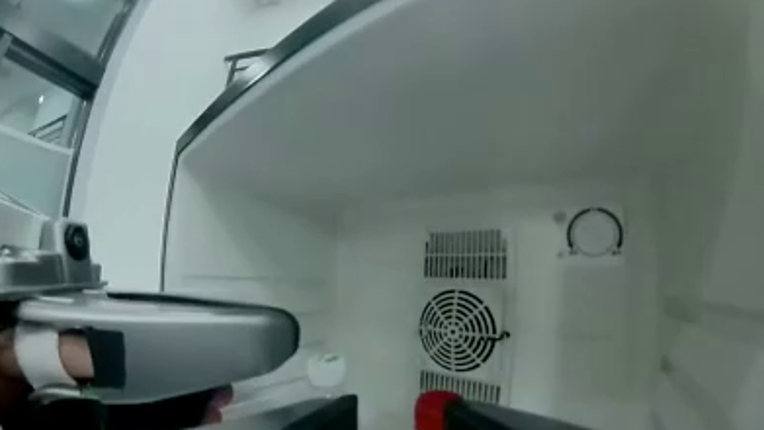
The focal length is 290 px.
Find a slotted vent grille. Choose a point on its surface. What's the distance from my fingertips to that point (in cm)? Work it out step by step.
Where the fingertips would meet: at (382, 391), depth ≈ 10.7 cm
Slotted vent grille: at (475, 253), depth ≈ 28.3 cm
Forward = object depth − fingertip depth = 28.3 − 10.7 = 17.6 cm
Right of the fingertips ≈ 8.1 cm
Down from the fingertips ≈ -5.3 cm
Total distance = √(forward² + right² + down²) = √(17.6² + 8.1² + (-5.3)²) = 20.1 cm
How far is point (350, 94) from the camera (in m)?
0.140
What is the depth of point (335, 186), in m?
0.277
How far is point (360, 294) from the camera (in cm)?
36.0
